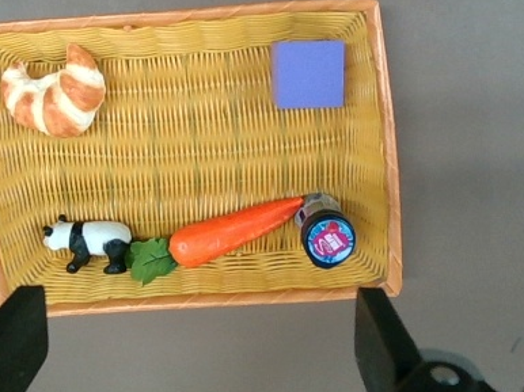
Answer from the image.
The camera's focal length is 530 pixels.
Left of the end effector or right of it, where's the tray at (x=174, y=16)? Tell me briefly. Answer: The tray at (x=174, y=16)? left.
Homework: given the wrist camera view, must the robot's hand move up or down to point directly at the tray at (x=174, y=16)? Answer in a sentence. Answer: I'd say up.
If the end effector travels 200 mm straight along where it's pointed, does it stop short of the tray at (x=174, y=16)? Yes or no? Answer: Yes.
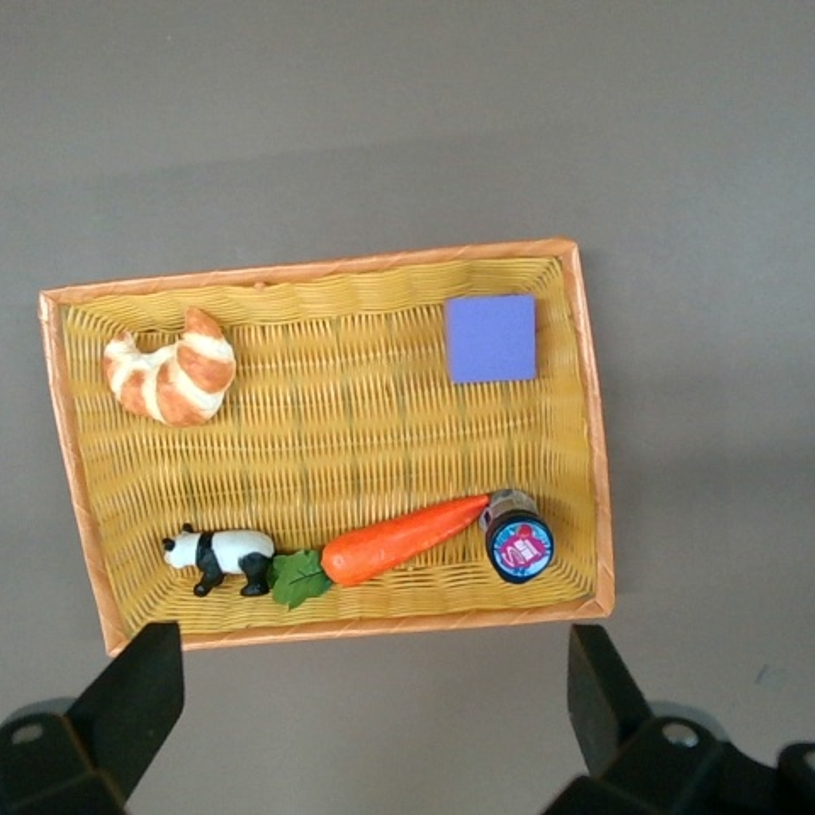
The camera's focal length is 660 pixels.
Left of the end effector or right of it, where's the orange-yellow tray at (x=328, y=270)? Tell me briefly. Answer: The orange-yellow tray at (x=328, y=270)? left.
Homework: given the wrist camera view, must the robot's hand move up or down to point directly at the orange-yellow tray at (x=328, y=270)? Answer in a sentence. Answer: I'd say up.
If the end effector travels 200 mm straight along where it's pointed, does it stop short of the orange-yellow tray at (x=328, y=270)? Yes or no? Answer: Yes.
